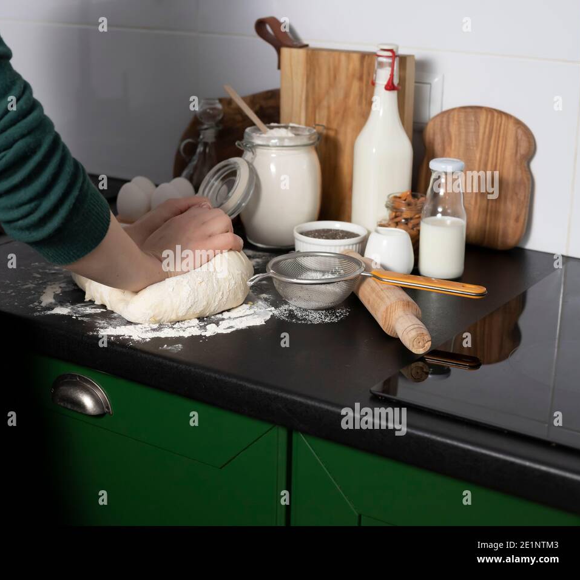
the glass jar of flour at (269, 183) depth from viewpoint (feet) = 5.8
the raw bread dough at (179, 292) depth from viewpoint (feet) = 4.9
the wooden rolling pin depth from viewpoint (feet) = 4.8
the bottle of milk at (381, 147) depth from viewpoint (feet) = 5.6
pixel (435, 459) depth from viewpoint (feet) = 4.2
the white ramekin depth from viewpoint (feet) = 5.4
